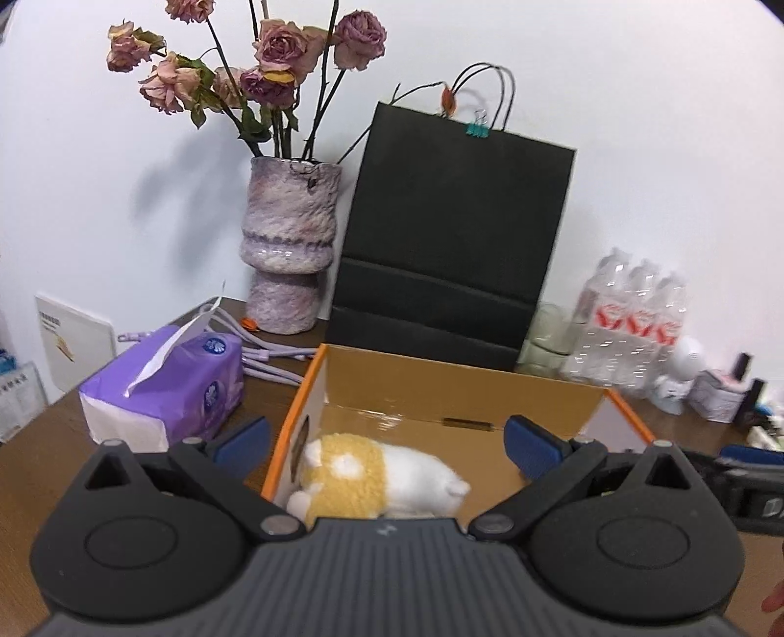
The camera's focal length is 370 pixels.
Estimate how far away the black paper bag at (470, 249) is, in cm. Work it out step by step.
Real size: about 24.9 cm
Endpoints: (348, 221), (547, 267)
Size in the image = sqrt((547 - 348)^2 + (267 - 221)^2) = 204 px
Depth = focal length * real size / size in the image = 370 * 24.9 / 204 = 45.2 cm
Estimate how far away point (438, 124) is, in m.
0.39
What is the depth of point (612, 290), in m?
0.48
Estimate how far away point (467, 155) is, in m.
0.40
